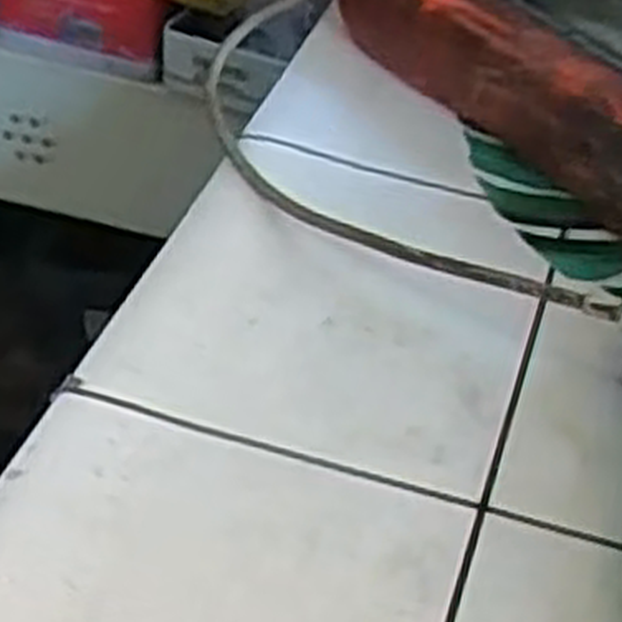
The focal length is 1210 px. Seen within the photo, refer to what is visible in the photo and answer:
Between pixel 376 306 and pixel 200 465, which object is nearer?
pixel 200 465

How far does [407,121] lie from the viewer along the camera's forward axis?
0.391m

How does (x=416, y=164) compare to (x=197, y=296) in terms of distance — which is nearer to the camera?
(x=197, y=296)

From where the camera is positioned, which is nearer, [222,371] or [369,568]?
[369,568]

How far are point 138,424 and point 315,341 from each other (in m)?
0.052

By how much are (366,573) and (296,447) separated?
0.039m

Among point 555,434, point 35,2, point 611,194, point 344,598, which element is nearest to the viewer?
point 344,598

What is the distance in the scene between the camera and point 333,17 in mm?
427

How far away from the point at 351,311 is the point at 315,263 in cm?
2.1

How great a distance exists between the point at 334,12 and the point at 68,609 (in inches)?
9.96

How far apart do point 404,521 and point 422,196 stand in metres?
0.132

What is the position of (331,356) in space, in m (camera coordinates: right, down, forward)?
(0.005, 0.012, 0.308)

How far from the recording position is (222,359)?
0.983 ft

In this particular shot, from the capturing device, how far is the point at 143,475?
27.1cm

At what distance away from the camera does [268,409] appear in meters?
0.290

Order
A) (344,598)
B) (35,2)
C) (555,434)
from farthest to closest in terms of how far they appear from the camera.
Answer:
(35,2), (555,434), (344,598)

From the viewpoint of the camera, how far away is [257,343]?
308 millimetres

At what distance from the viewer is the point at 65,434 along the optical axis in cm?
28.1

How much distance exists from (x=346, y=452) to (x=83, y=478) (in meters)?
0.061

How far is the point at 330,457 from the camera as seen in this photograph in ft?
0.920

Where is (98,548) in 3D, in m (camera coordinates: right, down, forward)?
(-0.045, 0.050, 0.255)

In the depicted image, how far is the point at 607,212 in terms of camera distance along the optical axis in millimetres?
347

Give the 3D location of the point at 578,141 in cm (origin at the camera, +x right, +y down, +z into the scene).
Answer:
(7.8, -4.9, 35.5)
